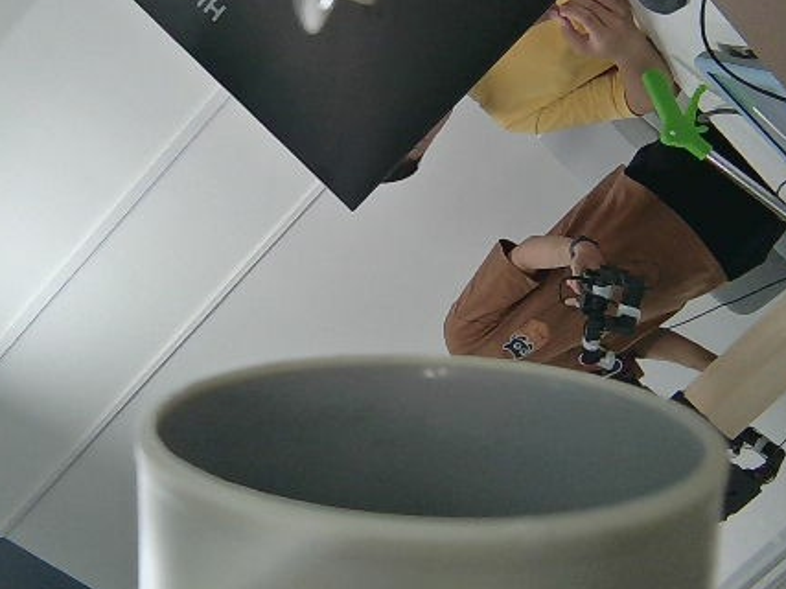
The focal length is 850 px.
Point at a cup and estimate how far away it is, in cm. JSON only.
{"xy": [354, 516], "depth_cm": 8.7}
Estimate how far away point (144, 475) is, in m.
0.114
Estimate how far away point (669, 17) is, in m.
1.233
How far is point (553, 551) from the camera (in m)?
0.089
